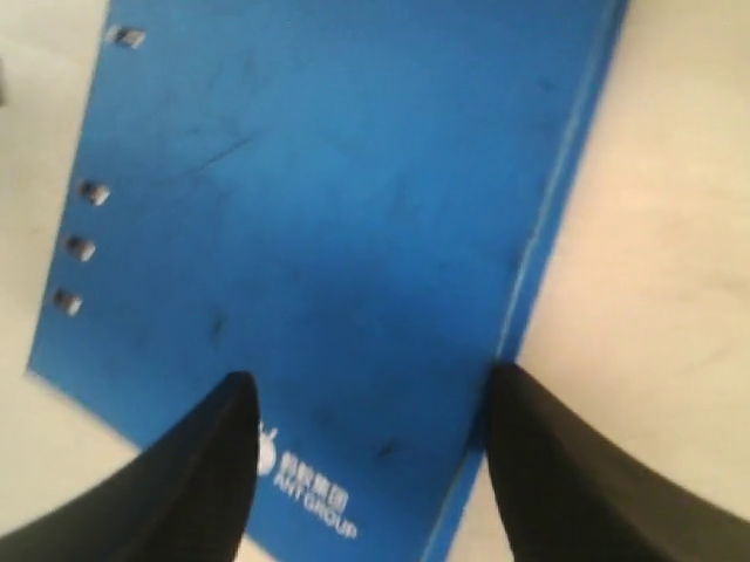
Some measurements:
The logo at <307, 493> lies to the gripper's left.
